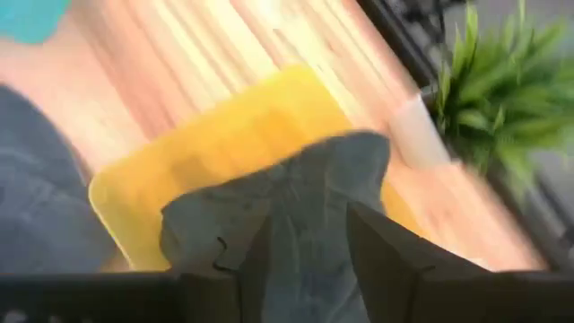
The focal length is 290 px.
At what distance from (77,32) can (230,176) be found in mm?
195

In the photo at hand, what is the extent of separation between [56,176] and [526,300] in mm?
291

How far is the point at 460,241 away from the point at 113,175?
1.176ft

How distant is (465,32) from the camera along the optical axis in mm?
220

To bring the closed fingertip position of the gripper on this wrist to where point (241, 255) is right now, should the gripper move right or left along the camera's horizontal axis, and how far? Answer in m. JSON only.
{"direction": "left", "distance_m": 0.020}

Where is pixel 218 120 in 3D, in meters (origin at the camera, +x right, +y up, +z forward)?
(-0.065, 0.041, 0.282)

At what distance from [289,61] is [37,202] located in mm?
251

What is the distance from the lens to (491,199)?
33.7 centimetres

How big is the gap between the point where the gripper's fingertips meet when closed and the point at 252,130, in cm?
19.0

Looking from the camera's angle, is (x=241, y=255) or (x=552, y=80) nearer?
(x=241, y=255)

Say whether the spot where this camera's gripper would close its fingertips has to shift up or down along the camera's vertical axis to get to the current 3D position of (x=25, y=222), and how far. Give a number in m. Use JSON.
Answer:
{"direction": "down", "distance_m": 0.025}

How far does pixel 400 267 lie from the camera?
6.8 cm

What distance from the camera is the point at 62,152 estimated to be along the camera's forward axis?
0.806 ft

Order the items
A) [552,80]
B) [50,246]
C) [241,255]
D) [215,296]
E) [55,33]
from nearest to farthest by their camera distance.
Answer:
[215,296], [241,255], [552,80], [50,246], [55,33]

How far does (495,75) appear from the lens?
0.21 m

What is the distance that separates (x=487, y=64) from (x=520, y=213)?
0.22 meters

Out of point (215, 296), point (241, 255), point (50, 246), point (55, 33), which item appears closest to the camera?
point (215, 296)

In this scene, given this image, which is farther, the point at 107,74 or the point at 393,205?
the point at 393,205

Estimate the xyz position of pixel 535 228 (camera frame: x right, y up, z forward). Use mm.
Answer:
(289, -76, 332)

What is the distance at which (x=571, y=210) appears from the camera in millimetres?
317

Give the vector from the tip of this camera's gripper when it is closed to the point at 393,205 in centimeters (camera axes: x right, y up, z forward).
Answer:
(10.4, -2.6, 20.0)

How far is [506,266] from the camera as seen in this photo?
0.33 metres

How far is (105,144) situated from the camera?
0.26 metres

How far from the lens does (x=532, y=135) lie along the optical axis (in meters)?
0.19

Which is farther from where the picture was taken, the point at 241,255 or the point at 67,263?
the point at 67,263

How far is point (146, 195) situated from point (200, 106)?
0.10 meters

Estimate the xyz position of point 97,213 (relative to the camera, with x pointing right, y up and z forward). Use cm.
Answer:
(-15.7, -4.3, 24.0)
